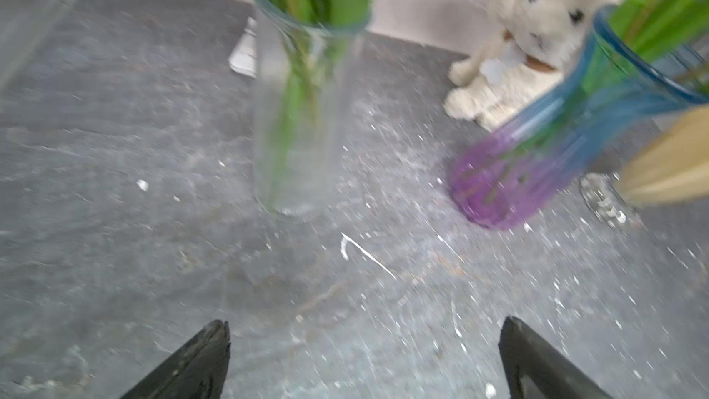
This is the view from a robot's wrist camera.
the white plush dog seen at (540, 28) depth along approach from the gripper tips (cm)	30.1
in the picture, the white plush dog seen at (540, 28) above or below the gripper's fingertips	above
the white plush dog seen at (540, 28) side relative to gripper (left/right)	right
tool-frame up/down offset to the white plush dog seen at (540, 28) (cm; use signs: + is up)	8.9
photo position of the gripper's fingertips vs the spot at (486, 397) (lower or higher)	higher
